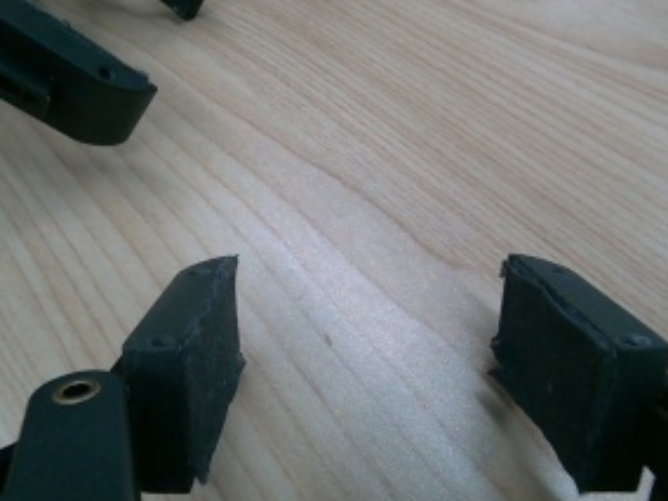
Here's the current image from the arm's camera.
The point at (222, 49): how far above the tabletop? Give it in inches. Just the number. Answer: 0.0
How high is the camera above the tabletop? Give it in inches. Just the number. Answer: 4.1
